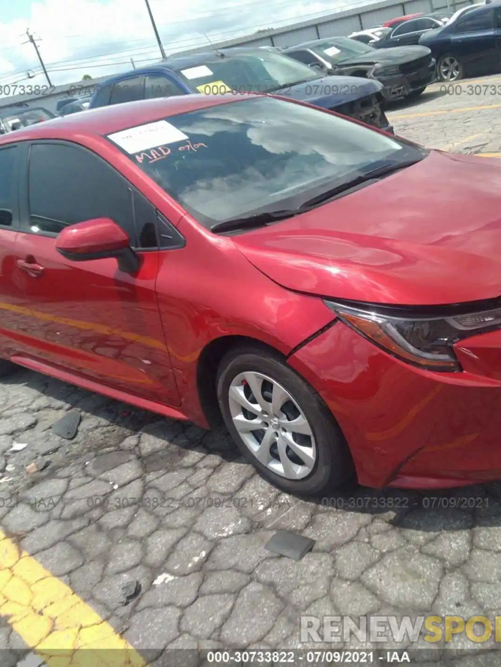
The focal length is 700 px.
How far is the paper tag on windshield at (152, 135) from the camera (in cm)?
342.4
